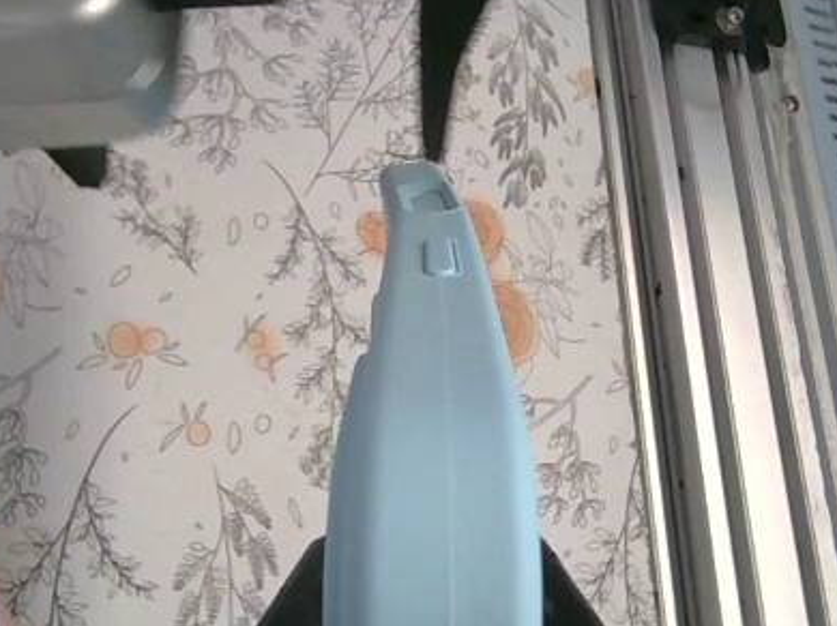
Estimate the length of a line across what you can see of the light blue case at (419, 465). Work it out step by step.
Actual size ≈ 1.6 cm
Endpoints: (333, 465), (533, 465)
Apparent size = 533 - 333 = 200 px
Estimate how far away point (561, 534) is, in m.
0.350
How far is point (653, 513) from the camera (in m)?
0.364
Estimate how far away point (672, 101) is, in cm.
44.7
